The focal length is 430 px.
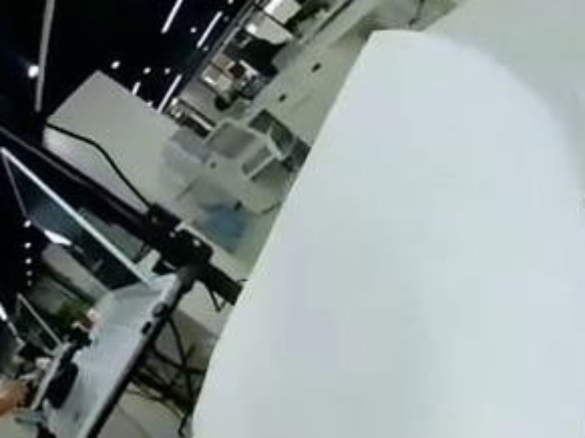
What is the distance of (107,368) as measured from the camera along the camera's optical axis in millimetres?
462

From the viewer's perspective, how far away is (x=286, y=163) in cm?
333.6

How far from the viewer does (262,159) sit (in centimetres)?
331.4

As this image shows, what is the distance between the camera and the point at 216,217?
4.123 m

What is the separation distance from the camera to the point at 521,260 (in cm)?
26.5

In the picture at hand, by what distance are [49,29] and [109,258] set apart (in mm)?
3727

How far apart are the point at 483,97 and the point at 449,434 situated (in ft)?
1.308

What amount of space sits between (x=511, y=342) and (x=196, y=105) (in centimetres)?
539.3

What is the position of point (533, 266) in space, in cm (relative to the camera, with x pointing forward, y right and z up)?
(25.2, 16.4, -2.1)

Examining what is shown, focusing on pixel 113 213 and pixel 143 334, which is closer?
pixel 143 334

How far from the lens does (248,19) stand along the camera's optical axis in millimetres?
5314

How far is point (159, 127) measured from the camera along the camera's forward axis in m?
4.483

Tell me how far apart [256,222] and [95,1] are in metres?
2.867

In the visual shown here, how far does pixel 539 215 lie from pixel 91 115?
4.769m

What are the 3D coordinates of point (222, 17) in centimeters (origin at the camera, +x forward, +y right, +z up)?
(540.4, -79.2, 284.6)

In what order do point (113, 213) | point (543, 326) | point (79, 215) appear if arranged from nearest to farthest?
point (543, 326)
point (79, 215)
point (113, 213)

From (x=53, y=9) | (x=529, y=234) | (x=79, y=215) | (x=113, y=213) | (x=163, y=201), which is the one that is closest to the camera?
(x=529, y=234)

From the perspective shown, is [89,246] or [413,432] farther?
[89,246]

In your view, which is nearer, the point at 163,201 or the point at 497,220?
the point at 497,220

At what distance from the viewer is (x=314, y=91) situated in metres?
2.623

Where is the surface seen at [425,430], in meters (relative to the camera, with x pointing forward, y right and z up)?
(0.225, 0.086, -0.120)

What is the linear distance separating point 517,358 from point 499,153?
22.2cm

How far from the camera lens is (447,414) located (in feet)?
0.728
